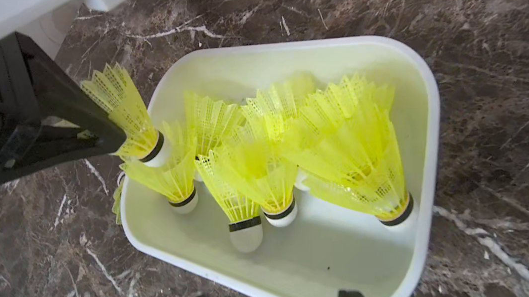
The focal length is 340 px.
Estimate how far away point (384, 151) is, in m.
0.183
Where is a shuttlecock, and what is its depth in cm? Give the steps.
Location: (246, 233)
Edge pixels: (215, 159), (256, 248)
Size in pixels = sqrt((256 - 215)^2 + (248 - 159)^2) = 98 px
True size ≈ 7.4 cm
Depth = focal length * true size / size in pixels = 340 * 7.4 / 98 = 25.7 cm
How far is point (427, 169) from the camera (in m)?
0.175
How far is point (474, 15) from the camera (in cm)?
25.7
